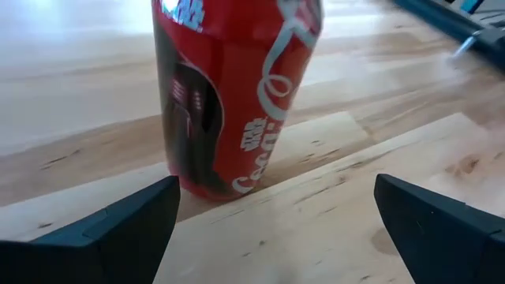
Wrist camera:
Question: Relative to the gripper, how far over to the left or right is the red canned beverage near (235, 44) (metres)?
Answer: left 0.016 metres

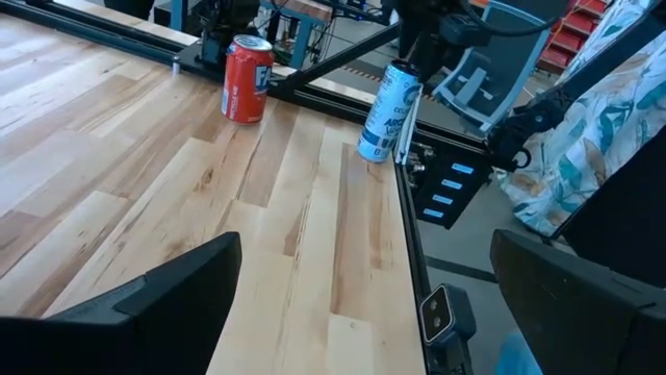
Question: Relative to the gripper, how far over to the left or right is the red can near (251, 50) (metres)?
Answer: left 0.129 metres

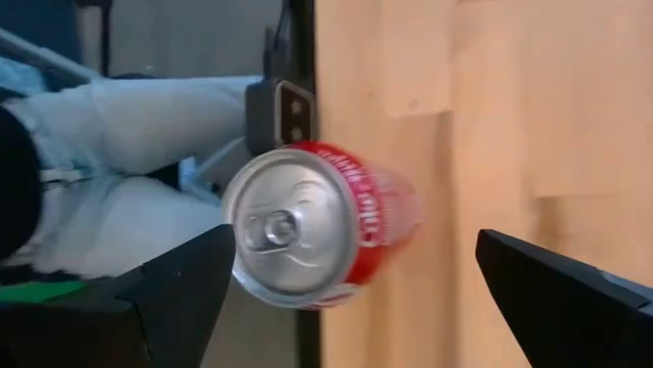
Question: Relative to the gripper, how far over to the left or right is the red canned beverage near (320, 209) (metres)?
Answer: left 0.014 metres

